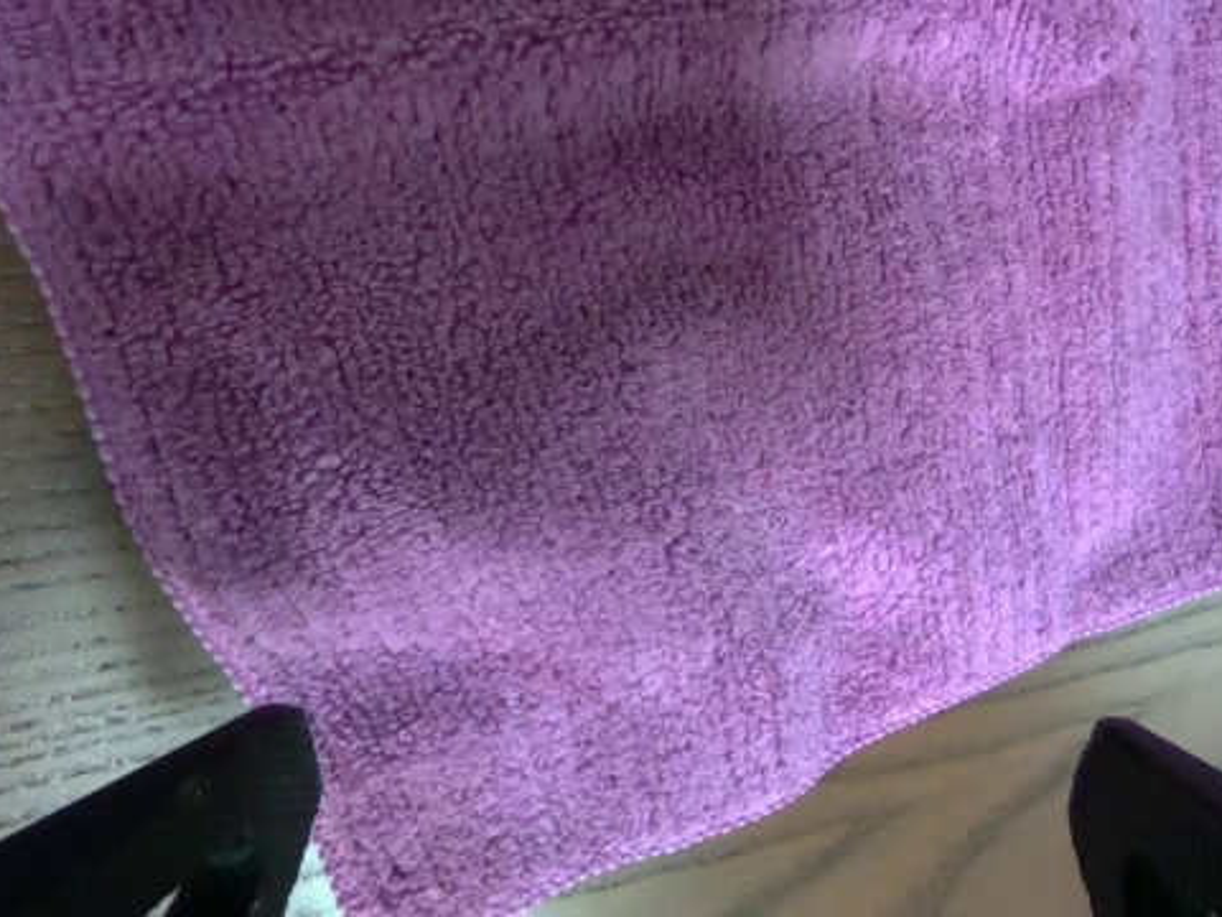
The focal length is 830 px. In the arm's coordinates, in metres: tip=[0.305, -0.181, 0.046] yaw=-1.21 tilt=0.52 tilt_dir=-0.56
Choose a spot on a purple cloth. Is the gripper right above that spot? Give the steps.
Purple cloth: at (709, 360)
Going straight down, the gripper lands at: (560, 618)
Offset right in the image ≈ 0.028 m
Offset up in the image ≈ 0.044 m
Image right, in the arm's axes = (cos(yaw), sin(yaw)) = (cos(-1.21), sin(-1.21)) = (0.353, -0.936)
Image up, in the arm's axes = (-sin(yaw), cos(yaw)) = (0.936, 0.353)
Move = offset right * image right + offset up * image up = 0.028 * (0.353, -0.936) + 0.044 * (0.936, 0.353) = (0.051, -0.011) m
New position = tip + move = (0.305, -0.181) + (0.051, -0.011) = (0.356, -0.192) m
Distance to move = sqrt(0.051^2 + (-0.011)^2) = 0.052 m
Lined up (within 0.02 m)? 0.052 >= 0.02, so no
